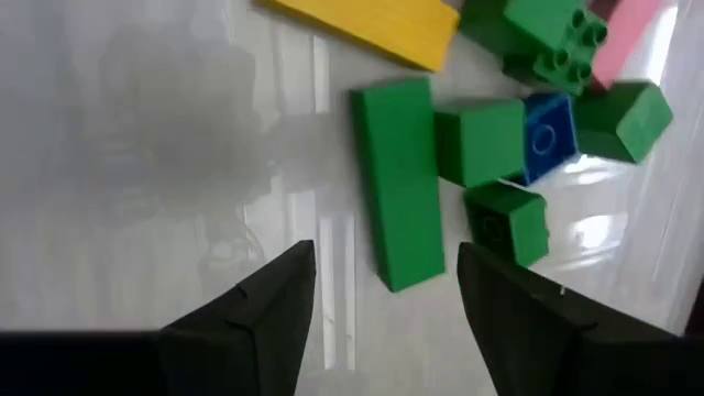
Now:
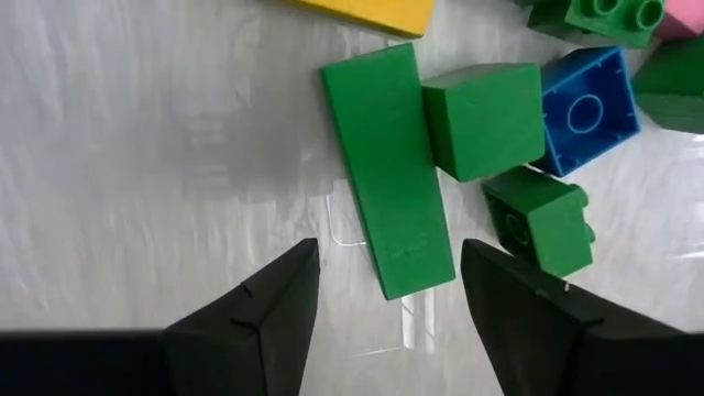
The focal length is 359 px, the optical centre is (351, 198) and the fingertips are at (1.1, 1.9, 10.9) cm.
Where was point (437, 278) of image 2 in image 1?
[430, 272]
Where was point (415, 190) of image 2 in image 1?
[422, 195]
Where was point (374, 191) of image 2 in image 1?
[391, 194]
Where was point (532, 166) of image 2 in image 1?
[503, 179]
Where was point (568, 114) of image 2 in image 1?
[533, 139]
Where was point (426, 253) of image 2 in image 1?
[424, 249]
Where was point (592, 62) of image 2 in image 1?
[548, 103]
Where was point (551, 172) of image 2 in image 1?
[521, 182]
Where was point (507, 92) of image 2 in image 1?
[503, 120]
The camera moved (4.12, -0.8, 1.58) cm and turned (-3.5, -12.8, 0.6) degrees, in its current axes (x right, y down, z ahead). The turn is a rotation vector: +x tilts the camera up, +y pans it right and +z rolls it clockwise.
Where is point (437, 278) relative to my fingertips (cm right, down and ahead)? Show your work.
Match in image 1: (430, 272)
Lens distortion: small
Without the rotation = (430, 272) rotated by (3.5, 12.8, -0.6) degrees = (519, 253)
Parallax in x = 519 - 437 = 82 px
Pixels from centre = 519 - 351 = 168 px
Depth = (focal length × move right - pixels from centre × move ahead) / parallax = (359 × 4.12 - 168 × 1.58) / 82 = (1479.08 - 265.44) / 82 = 1213.64 / 82 = 14.8 cm
Right of the camera = (x - centre x) × depth / focal length = (437 - 351) × 14.8 / 359 = 3.5 cm
Down from the camera = (y - centre y) × depth / focal length = (278 - 198) × 14.8 / 359 = 3.3 cm
From the fingertips = (right, down, depth) - fingertips = (3.5, 3.3, 14.8) - (1.1, 1.9, 10.9) = (2.4, 1.4, 3.9) cm
Is that point where the fingertips would close? no
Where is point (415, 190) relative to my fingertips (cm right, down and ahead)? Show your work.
Match in image 1: (422, 195)
Lens distortion: small
Without the rotation = (422, 195) rotated by (3.5, 12.8, -0.6) degrees = (511, 171)
Parallax in x = 511 - 415 = 96 px
Pixels from centre = 511 - 351 = 160 px
Depth = (focal length × move right - pixels from centre × move ahead) / parallax = (359 × 4.12 - 160 × 1.58) / 96 = (1479.08 - 252.8) / 96 = 1226.28 / 96 = 12.8 cm
Right of the camera = (x - centre x) × depth / focal length = (415 - 351) × 12.8 / 359 = 2.3 cm
Down from the camera = (y - centre y) × depth / focal length = (190 - 198) × 12.8 / 359 = -0.3 cm
From the fingertips = (right, down, depth) - fingertips = (2.3, -0.3, 12.8) - (1.1, 1.9, 10.9) = (1.2, -2.2, 1.9) cm
Is that point where the fingertips would close? no
